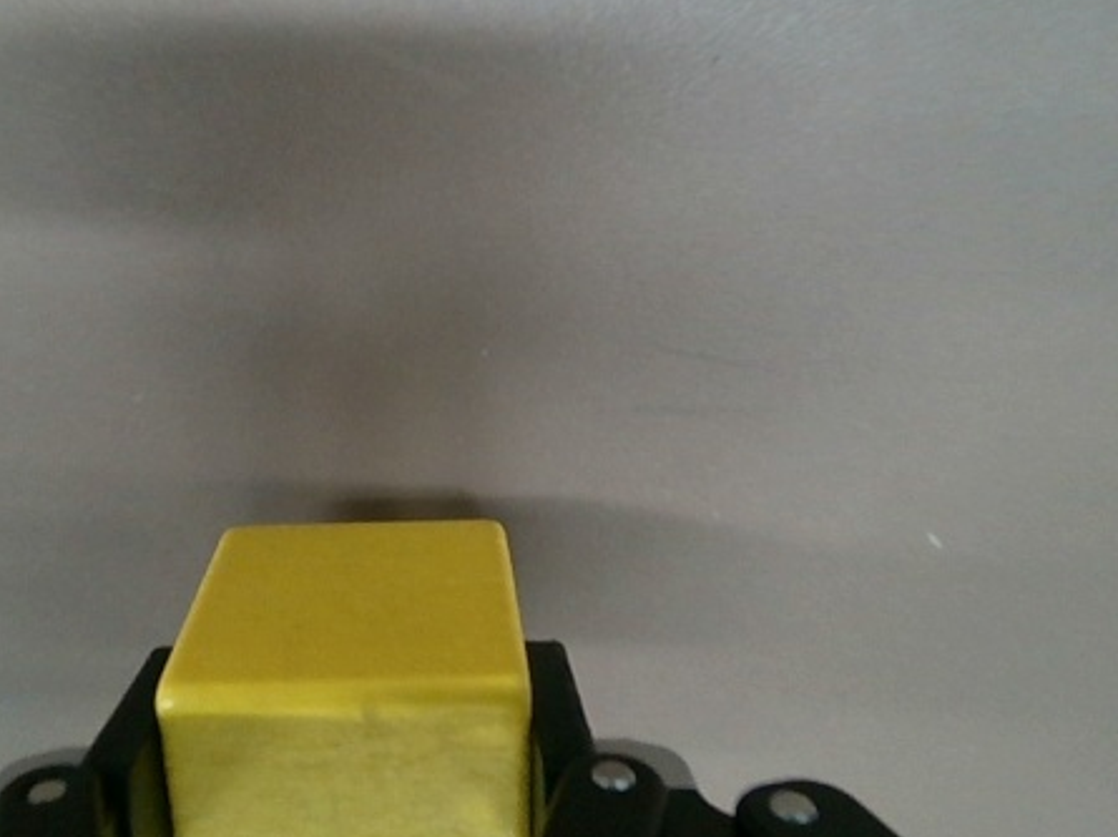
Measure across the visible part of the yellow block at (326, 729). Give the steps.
Physical size ≈ 4.7 cm
Endpoints: (162, 734), (529, 725)
Size in pixels = √((529 − 162)² + (734 − 725)²) = 367 px
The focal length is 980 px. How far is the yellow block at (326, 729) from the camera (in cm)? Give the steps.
Distance from the camera = focal length × physical size / size in pixels = 980 × 4.7 / 367 = 12.6 cm
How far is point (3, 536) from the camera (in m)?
0.192
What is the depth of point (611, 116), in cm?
16.1
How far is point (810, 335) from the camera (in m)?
0.170
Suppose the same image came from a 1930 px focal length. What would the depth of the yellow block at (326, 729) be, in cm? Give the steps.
Distance from the camera = focal length × physical size / size in pixels = 1930 × 4.7 / 367 = 24.7 cm
